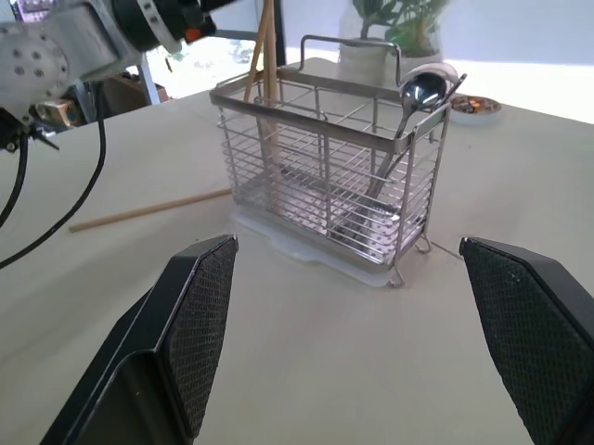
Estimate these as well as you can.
Could you estimate how far point (214, 290) is from the camera? [cm] Digits only. 8.3
Given point (168, 290) and point (427, 94), return the one farther from the camera. point (427, 94)
Estimate the camera's range to point (28, 97). [cm] Digits only. 28.3
